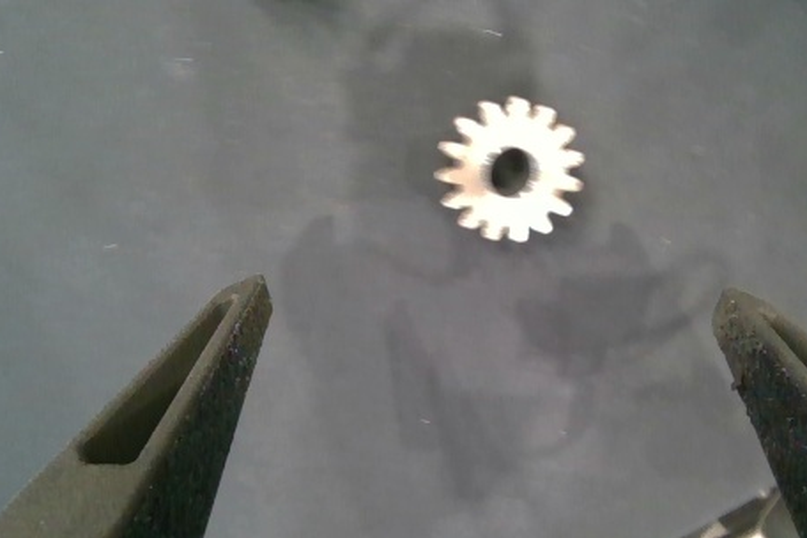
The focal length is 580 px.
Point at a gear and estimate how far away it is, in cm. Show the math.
Pixel: (508, 176)
Edges: (505, 231), (514, 97)
Apparent span = √((514 - 505)² + (231 - 97)²) = 134 px
True span ≈ 3.9 cm
Distance = focal length × true span / apparent span = 580 × 3.9 / 134 = 16.9 cm
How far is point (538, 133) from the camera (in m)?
0.17
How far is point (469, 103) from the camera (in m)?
0.18
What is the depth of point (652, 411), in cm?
23.6
